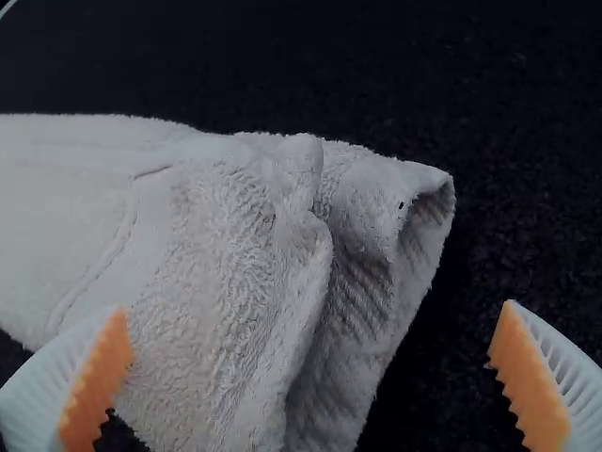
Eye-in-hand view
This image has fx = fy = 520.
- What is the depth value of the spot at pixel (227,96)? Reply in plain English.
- Looking through the camera, the spot at pixel (227,96) is about 20.0 cm away.
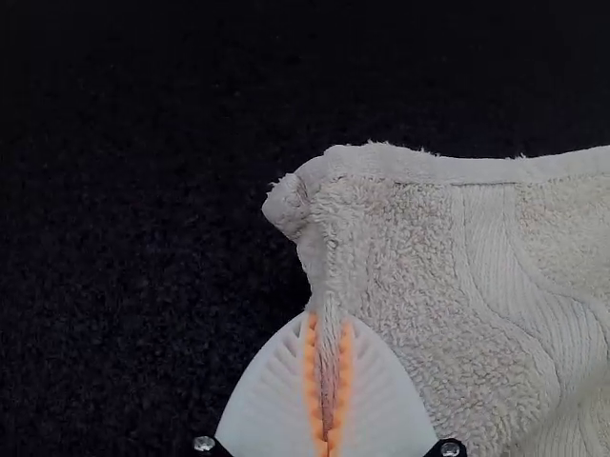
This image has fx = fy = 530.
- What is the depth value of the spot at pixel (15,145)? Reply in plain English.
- Looking through the camera, the spot at pixel (15,145) is about 15.3 cm away.
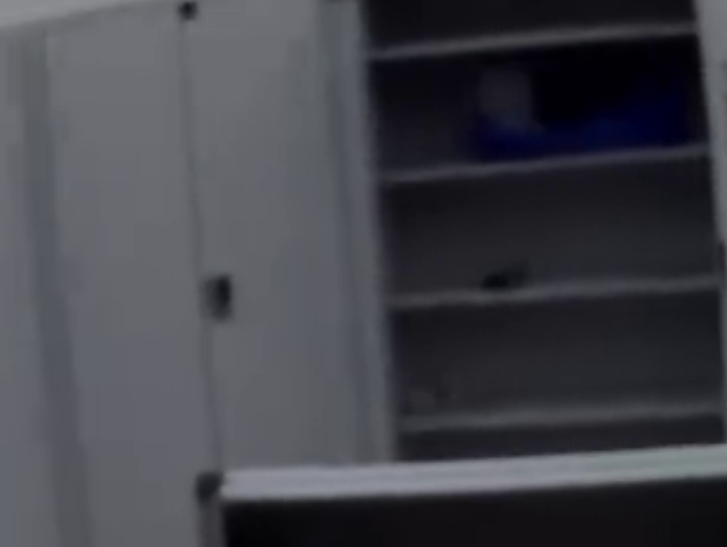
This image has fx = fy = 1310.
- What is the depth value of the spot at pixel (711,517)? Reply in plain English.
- Looking through the camera, the spot at pixel (711,517) is about 157.5 cm away.
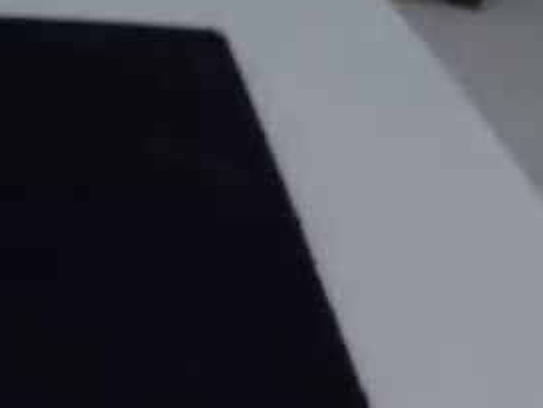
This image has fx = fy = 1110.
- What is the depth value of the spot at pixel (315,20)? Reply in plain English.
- Looking through the camera, the spot at pixel (315,20) is about 84.9 cm away.
